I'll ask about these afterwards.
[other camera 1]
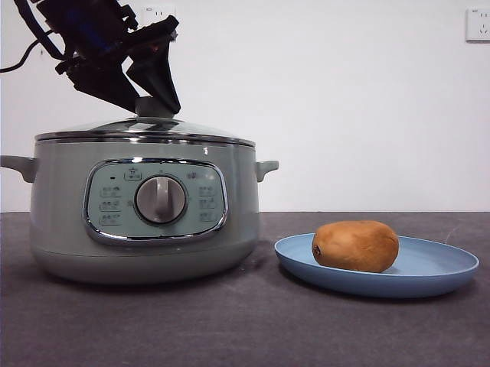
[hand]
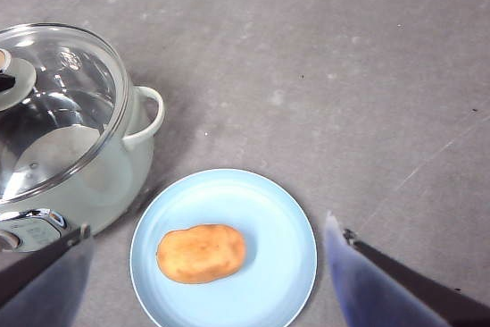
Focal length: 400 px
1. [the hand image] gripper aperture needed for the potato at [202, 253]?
0.058 meters.
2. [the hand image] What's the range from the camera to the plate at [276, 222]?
0.462 meters.
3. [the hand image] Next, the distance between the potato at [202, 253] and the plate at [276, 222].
0.107 meters.
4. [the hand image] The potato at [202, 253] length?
0.092 meters.
